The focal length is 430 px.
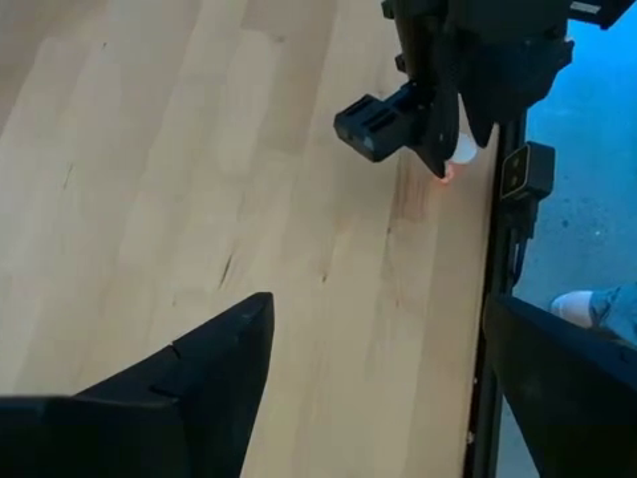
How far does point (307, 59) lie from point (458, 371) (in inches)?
13.49

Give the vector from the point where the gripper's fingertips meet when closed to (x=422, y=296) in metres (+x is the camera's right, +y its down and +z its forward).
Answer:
(0.081, 0.033, 0.282)

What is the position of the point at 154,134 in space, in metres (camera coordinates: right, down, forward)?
(-0.158, -0.101, 0.421)

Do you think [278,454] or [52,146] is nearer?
[278,454]

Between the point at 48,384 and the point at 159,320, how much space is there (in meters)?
0.100

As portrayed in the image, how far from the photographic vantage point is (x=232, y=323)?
87mm

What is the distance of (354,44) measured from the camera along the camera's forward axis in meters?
0.459

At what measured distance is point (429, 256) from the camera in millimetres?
401

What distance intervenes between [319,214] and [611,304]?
101.7 centimetres

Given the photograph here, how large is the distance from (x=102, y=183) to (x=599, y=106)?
63.28 inches

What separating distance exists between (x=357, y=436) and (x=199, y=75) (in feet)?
1.228

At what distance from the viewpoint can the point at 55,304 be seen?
375 mm

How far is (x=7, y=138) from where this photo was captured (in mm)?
413

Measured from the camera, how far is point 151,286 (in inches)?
15.06

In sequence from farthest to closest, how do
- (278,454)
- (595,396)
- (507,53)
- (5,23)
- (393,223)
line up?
(5,23), (393,223), (278,454), (507,53), (595,396)

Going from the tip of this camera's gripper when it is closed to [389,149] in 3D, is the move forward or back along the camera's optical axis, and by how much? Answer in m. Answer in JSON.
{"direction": "forward", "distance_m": 0.187}

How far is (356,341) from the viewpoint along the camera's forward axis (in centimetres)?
37.7

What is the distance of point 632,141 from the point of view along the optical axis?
1404 mm

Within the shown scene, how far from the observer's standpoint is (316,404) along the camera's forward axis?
0.362 m

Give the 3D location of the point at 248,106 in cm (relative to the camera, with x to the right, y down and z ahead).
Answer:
(-6.9, -13.2, 43.3)

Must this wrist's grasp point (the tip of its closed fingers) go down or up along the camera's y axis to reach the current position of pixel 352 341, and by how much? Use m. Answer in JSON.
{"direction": "down", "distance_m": 0.070}

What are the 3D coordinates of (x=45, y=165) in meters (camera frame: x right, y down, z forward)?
(-0.254, -0.069, 0.408)

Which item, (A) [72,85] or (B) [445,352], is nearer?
(B) [445,352]

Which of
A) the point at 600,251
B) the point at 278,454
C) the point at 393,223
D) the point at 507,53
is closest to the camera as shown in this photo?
the point at 507,53

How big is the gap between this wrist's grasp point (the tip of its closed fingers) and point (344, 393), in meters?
0.280

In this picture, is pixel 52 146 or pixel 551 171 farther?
pixel 52 146

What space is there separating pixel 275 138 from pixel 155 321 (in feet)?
0.665
